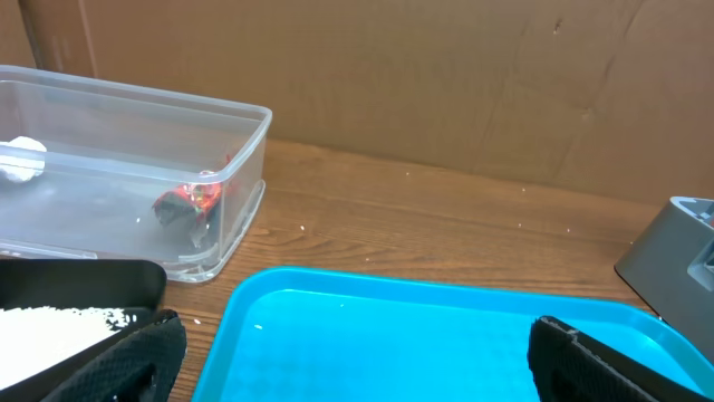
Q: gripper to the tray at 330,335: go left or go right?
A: left
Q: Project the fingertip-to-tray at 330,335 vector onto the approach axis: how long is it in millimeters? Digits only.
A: 144
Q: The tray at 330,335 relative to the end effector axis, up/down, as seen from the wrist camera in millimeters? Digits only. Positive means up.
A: -152
